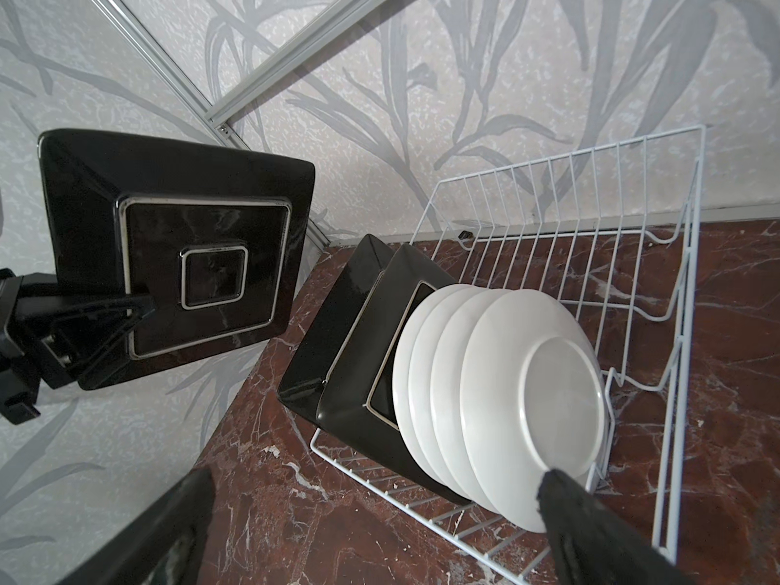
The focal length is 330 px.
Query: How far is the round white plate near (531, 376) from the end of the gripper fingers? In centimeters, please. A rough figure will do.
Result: 23 cm
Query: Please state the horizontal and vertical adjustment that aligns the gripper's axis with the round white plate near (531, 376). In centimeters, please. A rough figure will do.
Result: 14 cm to the right, then 9 cm down
